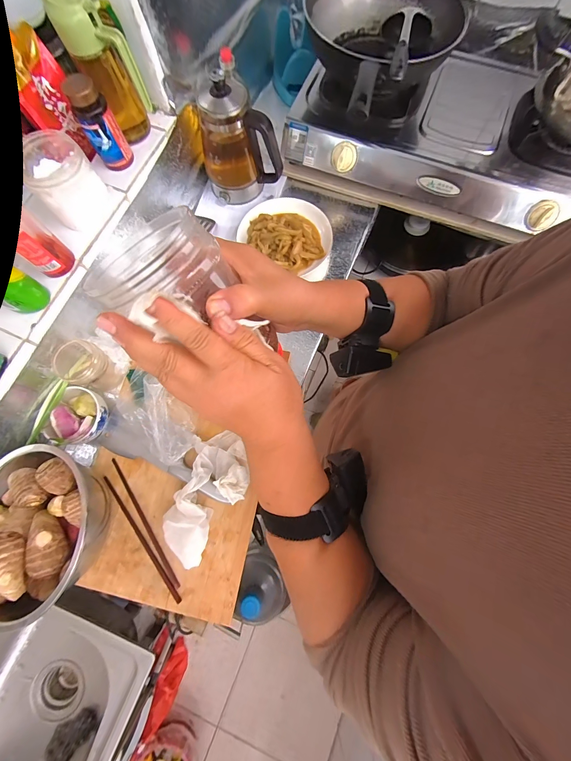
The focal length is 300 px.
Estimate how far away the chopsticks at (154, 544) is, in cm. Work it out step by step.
Opposite edges: (106, 476), (179, 603)
Actual size ≈ 25.4 cm
Size in pixels = √((179 - 106)² + (603 - 476)²) = 146 px
Distance = focal length · actual size / size in pixels = 300 · 25.4 / 146 = 52.2 cm
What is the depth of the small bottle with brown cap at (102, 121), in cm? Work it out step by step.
Opposite edges: (71, 74), (122, 170)
Actual size ≈ 17.8 cm
Size in pixels = √((122 - 71)² + (170 - 74)²) = 109 px
Distance = focal length · actual size / size in pixels = 300 · 17.8 / 109 = 49.0 cm
